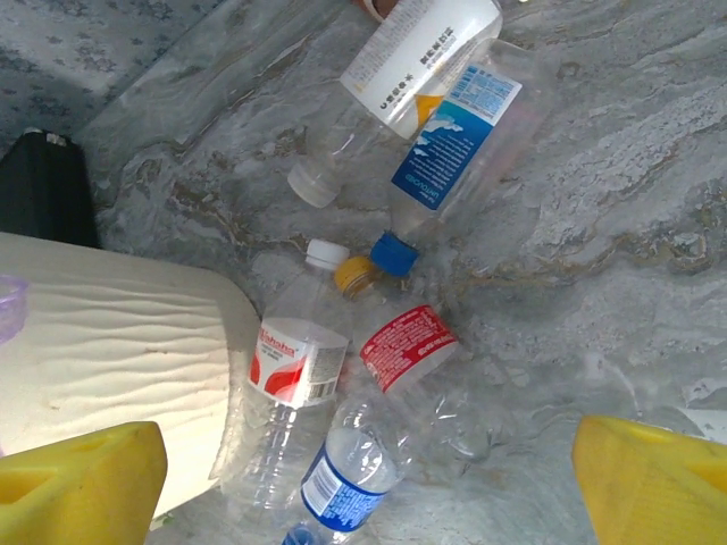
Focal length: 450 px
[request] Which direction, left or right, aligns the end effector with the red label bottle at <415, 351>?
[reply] Right
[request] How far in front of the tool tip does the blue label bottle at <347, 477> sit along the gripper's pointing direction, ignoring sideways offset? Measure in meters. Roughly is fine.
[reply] 0.14 meters
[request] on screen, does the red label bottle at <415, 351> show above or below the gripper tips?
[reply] Above
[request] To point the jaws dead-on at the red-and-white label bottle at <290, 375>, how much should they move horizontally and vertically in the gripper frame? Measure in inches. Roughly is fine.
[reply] 2 inches left, then 5 inches down
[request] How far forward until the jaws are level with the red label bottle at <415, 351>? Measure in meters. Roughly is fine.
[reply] 0.16 meters
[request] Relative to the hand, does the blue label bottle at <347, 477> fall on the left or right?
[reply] Left
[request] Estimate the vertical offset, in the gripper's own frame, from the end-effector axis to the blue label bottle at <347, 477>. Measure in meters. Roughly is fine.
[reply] 0.18 meters down
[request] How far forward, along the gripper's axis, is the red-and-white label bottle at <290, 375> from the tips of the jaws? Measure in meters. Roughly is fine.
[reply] 0.19 meters
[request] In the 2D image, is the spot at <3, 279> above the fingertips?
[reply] Yes
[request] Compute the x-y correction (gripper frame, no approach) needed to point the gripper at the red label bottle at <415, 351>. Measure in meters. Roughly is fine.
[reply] 0.03 meters right, then 0.09 meters down
